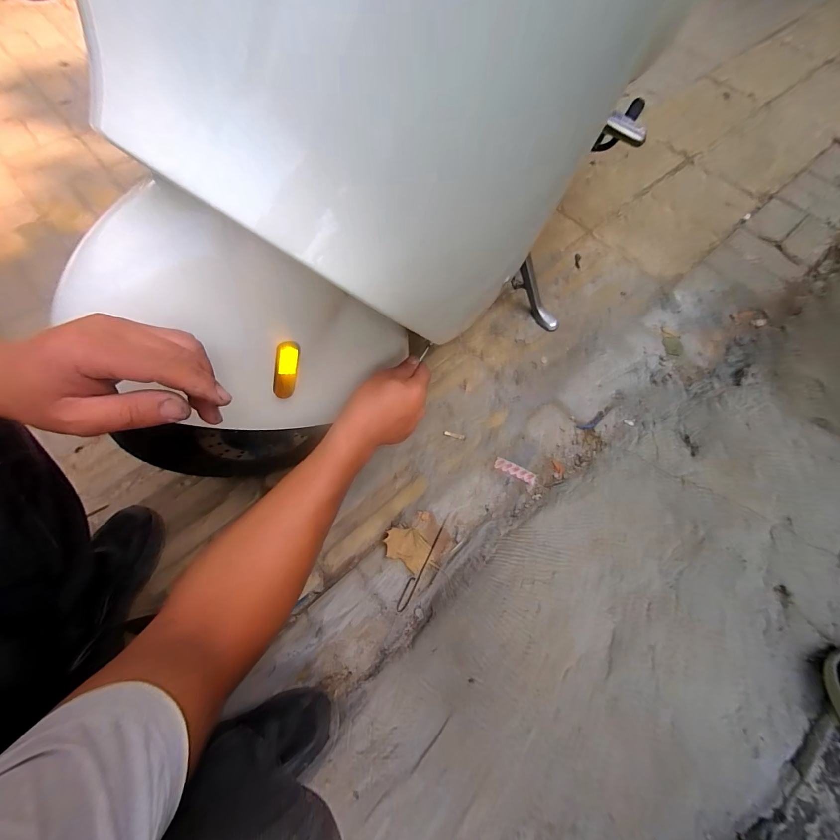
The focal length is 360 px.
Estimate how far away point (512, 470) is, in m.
0.672
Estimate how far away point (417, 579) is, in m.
0.603
